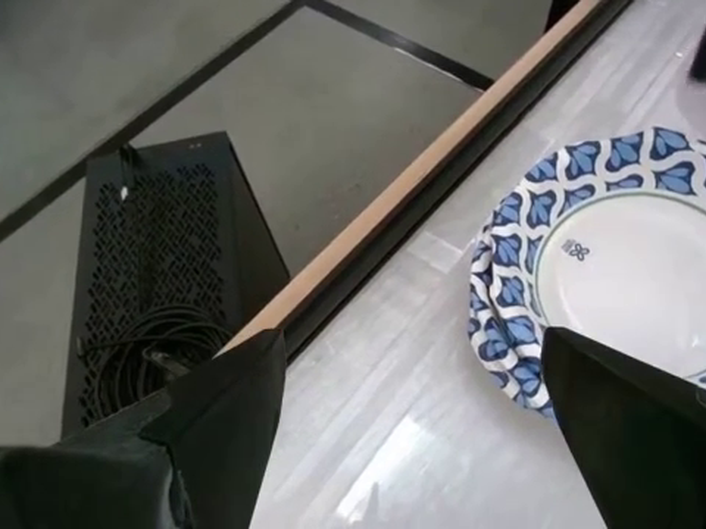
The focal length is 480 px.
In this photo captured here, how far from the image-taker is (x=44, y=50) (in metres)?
1.92

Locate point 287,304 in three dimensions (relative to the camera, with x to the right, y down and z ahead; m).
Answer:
(-0.045, 0.028, 0.334)

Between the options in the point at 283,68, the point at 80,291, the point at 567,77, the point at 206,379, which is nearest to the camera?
the point at 206,379

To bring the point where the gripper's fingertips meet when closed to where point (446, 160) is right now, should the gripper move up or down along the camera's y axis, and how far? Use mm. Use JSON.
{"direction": "up", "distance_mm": 105}

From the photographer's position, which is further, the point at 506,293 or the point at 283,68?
the point at 283,68

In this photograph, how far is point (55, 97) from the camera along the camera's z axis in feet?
5.83

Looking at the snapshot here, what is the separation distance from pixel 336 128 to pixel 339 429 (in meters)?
1.39

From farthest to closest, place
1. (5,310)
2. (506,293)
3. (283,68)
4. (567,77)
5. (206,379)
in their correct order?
(283,68)
(5,310)
(567,77)
(506,293)
(206,379)

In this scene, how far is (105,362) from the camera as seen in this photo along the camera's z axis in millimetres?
590

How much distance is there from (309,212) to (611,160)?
1154mm

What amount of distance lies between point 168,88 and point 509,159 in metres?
1.67

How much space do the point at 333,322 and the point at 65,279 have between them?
1.32 m

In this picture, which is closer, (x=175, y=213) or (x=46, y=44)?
(x=175, y=213)

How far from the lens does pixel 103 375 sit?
583 millimetres

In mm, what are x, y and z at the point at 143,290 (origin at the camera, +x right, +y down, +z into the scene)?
(-290, 36, 668)

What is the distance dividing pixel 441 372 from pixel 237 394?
0.874 feet

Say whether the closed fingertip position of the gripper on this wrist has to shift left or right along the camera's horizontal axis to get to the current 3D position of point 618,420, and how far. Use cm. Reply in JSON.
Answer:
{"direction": "right", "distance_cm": 3.0}

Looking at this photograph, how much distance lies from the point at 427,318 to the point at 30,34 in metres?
2.35

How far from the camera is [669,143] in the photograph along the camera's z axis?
0.988 feet

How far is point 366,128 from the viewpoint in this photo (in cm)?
157.2

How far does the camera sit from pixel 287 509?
291 millimetres

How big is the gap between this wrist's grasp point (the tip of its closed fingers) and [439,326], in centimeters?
24.0

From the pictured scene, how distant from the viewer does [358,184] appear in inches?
57.46

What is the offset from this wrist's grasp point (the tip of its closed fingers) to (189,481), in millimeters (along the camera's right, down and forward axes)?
(-36, 10, -45)

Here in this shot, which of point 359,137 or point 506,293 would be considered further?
point 359,137

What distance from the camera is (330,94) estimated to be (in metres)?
1.67

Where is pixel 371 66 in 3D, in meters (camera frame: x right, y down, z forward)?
(0.068, -0.715, 1.721)
